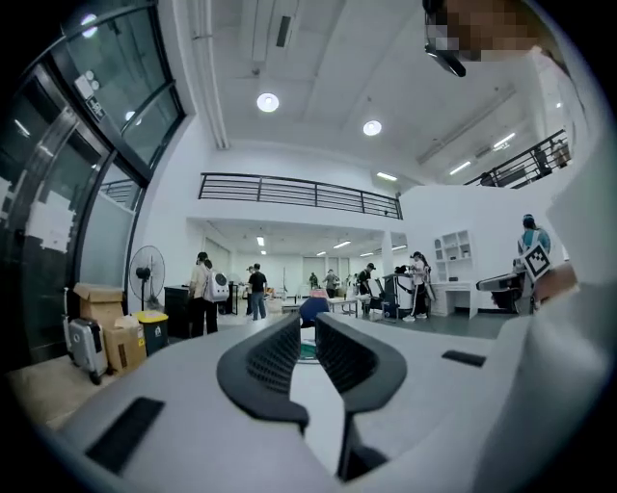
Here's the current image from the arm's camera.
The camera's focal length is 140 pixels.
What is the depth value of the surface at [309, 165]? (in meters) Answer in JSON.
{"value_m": 4.08}
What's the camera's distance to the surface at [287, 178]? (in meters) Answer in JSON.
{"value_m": 3.71}
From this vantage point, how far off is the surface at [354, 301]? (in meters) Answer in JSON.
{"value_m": 3.18}
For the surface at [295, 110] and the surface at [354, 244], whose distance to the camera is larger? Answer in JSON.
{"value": "surface at [354, 244]"}
